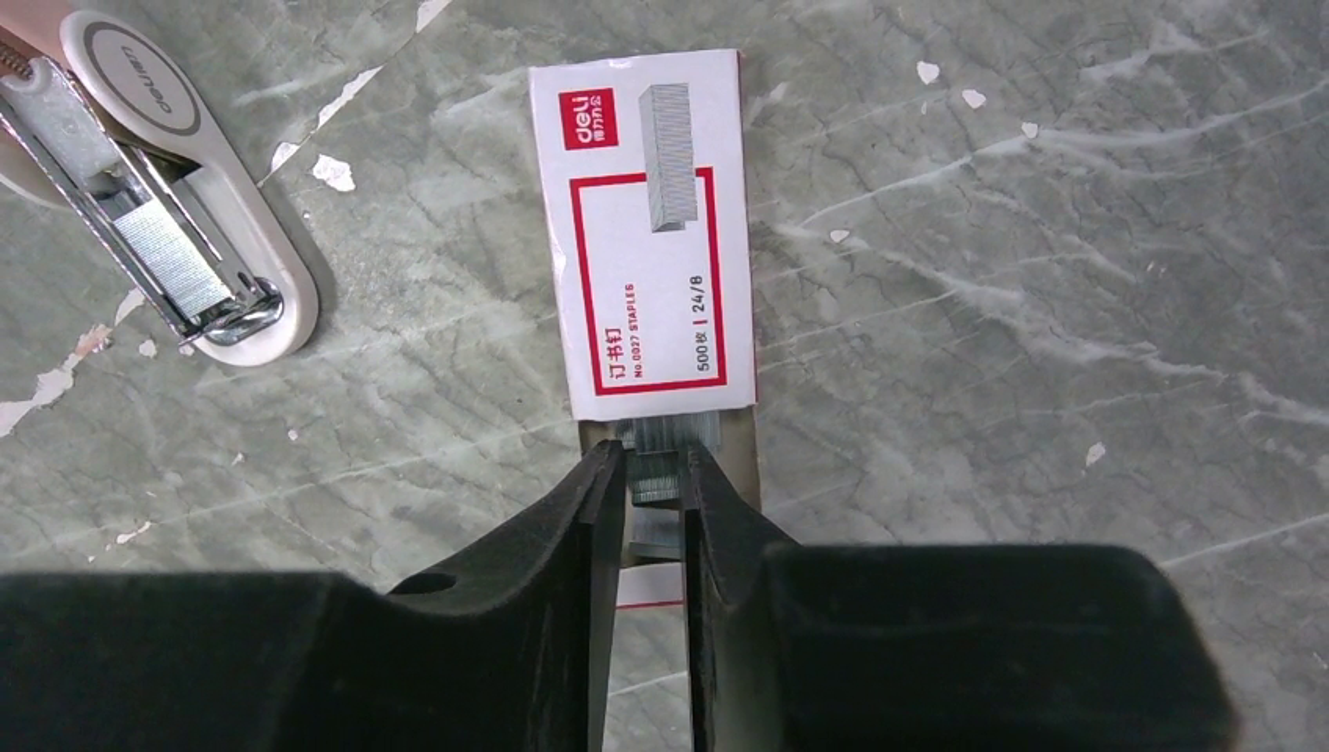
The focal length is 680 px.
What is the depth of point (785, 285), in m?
0.145
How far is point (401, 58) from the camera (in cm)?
13.3
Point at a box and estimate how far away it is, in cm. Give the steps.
Position in the image: (638, 126)
Edges: (632, 59), (666, 414)
Size in pixels = √((666 − 632)² + (414 − 59)²) = 357 px
Real size ≈ 6.9 cm
Depth = focal length × real size / size in pixels = 680 × 6.9 / 357 = 13.1 cm
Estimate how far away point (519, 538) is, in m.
0.090
